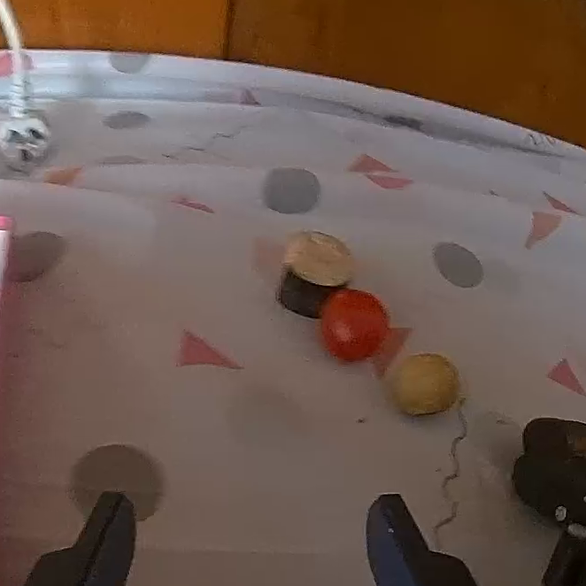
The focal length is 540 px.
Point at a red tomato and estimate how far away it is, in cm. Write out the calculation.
Pixel: (353, 316)
Opposite edges: (336, 357), (368, 293)
Size in the image = sqrt((368 - 336)^2 + (357 - 293)^2) = 72 px
Actual size ≈ 3.0 cm
Distance = focal length * actual size / size in the image = 540 * 3.0 / 72 = 22.5 cm
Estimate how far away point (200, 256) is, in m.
0.245
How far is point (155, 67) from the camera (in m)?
0.344
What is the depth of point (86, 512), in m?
0.160
